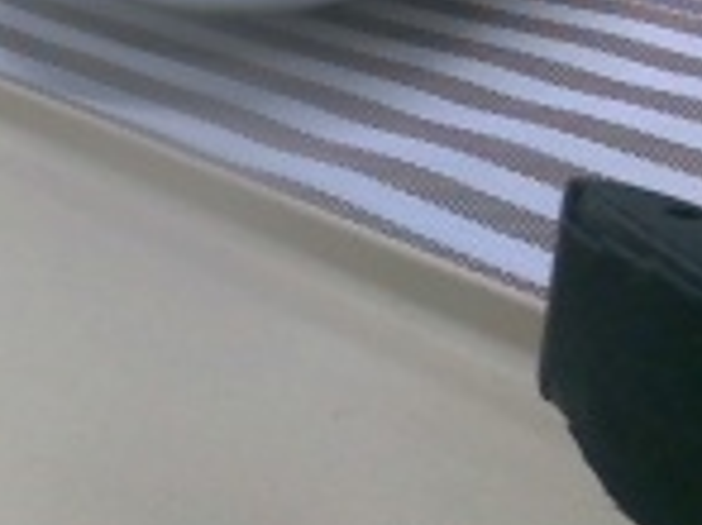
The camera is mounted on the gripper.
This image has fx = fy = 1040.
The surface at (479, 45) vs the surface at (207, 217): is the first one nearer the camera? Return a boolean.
False

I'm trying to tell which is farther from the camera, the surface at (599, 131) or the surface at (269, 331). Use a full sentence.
Of the surface at (599, 131) and the surface at (269, 331), the one sitting further away is the surface at (599, 131).

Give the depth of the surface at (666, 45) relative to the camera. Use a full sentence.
Looking through the camera, the surface at (666, 45) is about 31.8 cm away.

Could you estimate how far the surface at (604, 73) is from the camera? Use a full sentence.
The distance from the camera to the surface at (604, 73) is 30.7 cm.

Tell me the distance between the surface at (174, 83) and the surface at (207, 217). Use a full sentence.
Taking depth into account, the surface at (174, 83) and the surface at (207, 217) are 7.3 cm apart.

